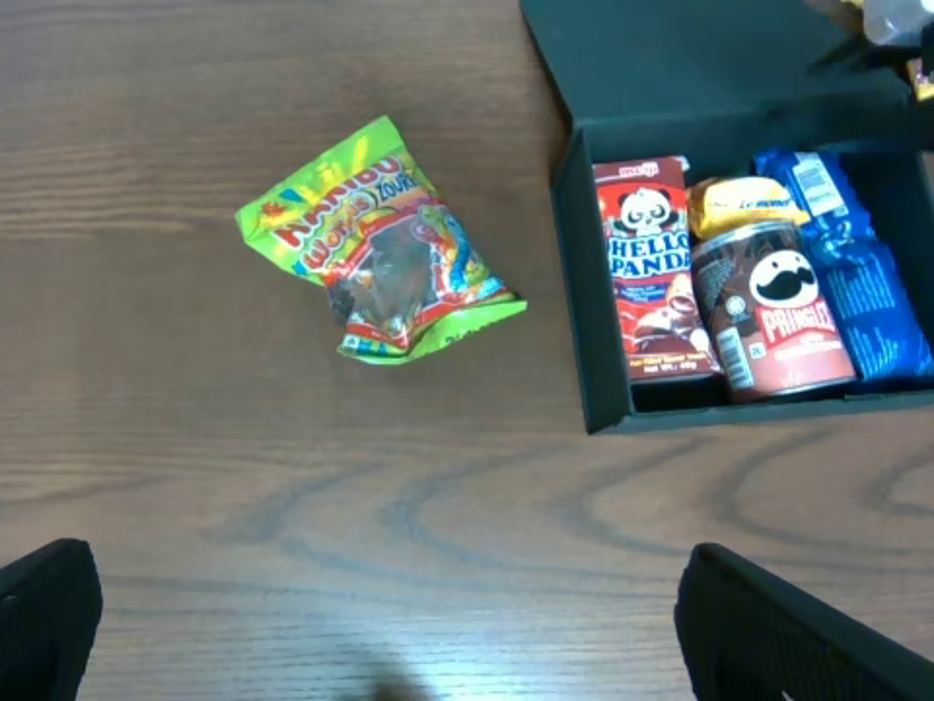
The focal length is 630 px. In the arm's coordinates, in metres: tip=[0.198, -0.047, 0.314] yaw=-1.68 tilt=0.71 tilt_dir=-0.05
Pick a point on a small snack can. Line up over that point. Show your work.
Small snack can: at (755, 283)
Spot straight below the gripper: (399, 530)
Gap right in the image ≈ 0.207 m
Gap up in the image ≈ 0.141 m
Image right, in the arm's axes = (cos(yaw), sin(yaw)) = (cos(-1.68), sin(-1.68)) = (-0.109, -0.994)
Image up, in the arm's axes = (-sin(yaw), cos(yaw)) = (0.994, -0.109)
Move = gap right × image right + gap up × image up = 0.207 × (-0.109, -0.994) + 0.141 × (0.994, -0.109) = (0.118, -0.221) m
New position = tip + move = (0.198, -0.047) + (0.118, -0.221) = (0.316, -0.268) m
Distance to move = √(0.118² + (-0.221)²) = 0.251 m
Lined up before the move (within 0.02 m)? 0.251 ≥ 0.02, so no
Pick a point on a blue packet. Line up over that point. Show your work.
Blue packet: at (851, 256)
Spot straight below the gripper: (399, 530)
Gap right in the image ≈ 0.276 m
Gap up in the image ≈ 0.165 m
Image right, in the arm's axes = (cos(yaw), sin(yaw)) = (cos(-1.68), sin(-1.68)) = (-0.109, -0.994)
Image up, in the arm's axes = (-sin(yaw), cos(yaw)) = (0.994, -0.109)
Move = gap right × image right + gap up × image up = 0.276 × (-0.109, -0.994) + 0.165 × (0.994, -0.109) = (0.134, -0.292) m
New position = tip + move = (0.198, -0.047) + (0.134, -0.292) = (0.332, -0.339) m
Distance to move = √(0.134² + (-0.292)²) = 0.321 m
Lined up before the move (within 0.02 m)? 0.321 ≥ 0.02, so no
